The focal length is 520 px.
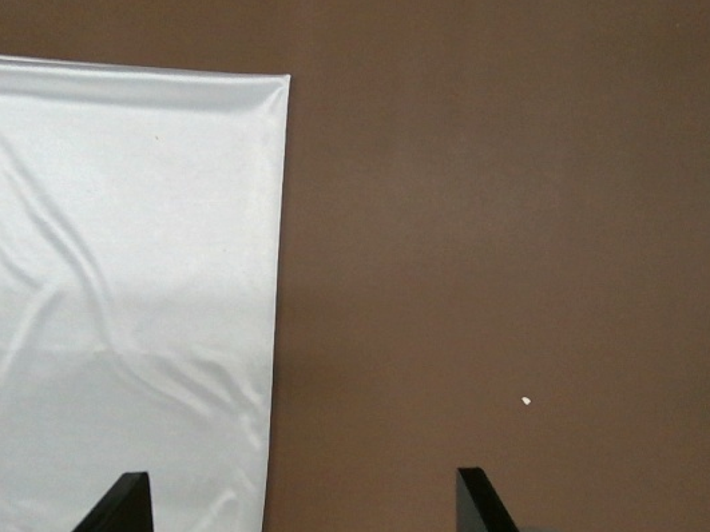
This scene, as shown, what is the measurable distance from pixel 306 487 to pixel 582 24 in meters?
0.616

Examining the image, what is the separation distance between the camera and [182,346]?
1.959 ft

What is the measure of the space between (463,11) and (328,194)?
0.821ft

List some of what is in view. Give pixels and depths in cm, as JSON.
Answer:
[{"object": "cloth", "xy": [84, 301], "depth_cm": 59.3}]

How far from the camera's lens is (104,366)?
59.7 cm

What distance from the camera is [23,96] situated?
1.899 ft

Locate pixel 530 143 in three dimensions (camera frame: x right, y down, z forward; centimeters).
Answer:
(19.6, -13.7, 59.2)

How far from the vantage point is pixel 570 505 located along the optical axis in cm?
61.3

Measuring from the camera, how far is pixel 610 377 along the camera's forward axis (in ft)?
1.989

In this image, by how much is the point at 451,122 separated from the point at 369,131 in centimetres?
9.2

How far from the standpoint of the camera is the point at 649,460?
612 mm

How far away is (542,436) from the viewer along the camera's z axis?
609 mm

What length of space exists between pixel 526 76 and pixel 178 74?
0.388 metres

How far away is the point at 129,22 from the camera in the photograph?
57.9 cm

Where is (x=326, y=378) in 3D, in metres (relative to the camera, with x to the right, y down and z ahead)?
(-0.033, 0.133, 0.602)
